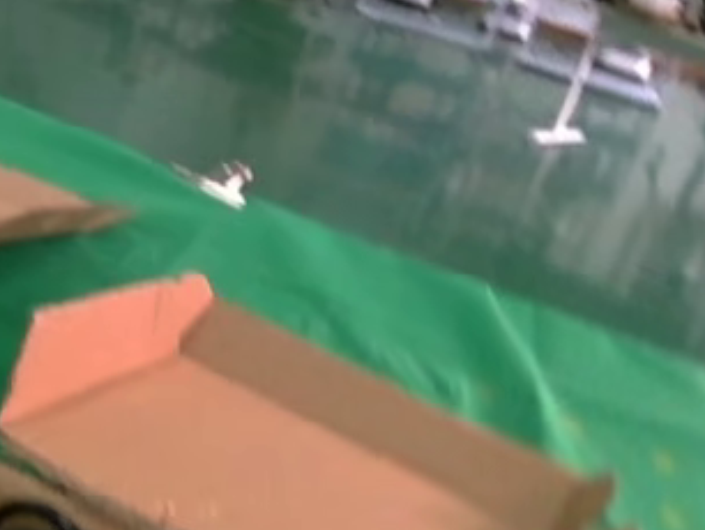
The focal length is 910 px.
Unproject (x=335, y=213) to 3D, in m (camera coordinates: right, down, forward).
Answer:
(-0.051, -0.142, 2.473)

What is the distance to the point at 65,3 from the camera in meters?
3.480

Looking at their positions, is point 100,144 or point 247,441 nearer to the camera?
point 247,441

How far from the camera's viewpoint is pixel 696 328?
2403 mm

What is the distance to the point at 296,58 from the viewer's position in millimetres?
3600

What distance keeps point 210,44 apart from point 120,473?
10.837 feet

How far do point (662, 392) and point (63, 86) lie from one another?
8.018ft

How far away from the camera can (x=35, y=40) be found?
3019 millimetres

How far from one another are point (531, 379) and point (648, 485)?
0.097m

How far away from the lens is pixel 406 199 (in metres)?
2.668

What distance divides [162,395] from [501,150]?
2.900 meters

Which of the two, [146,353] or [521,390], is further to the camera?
[521,390]

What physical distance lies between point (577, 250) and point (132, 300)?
7.612ft

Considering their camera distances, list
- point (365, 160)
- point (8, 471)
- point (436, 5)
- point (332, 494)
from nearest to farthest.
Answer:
point (8, 471)
point (332, 494)
point (365, 160)
point (436, 5)

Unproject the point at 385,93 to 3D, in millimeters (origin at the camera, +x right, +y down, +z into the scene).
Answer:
(123, -664, 3519)

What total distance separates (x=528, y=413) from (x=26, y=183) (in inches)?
14.95

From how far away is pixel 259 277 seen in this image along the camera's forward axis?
2.047 feet

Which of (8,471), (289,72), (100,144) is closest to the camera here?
(8,471)

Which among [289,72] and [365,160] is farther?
[289,72]

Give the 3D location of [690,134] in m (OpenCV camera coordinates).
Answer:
(1.428, -0.560, 4.039)

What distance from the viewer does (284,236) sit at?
69.1 cm

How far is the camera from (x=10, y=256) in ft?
1.806

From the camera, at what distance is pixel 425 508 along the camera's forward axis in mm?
454
